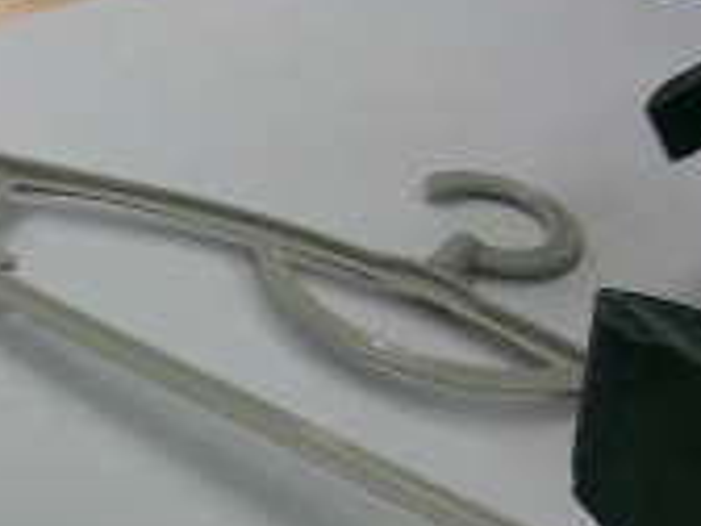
How far away does point column 682, row 369 sit from the point where this was shot?

Looks like 9.0cm.

Find the distance between point column 582, row 331 and the camera.

The depth is 31.8cm.

How far is point column 373, row 31 from me, looking through this camera?

About 50.8cm.

What is the distance between the camera and point column 623, row 444?

9.8cm.

Point column 43, row 361 — depth?

27.1cm or so.

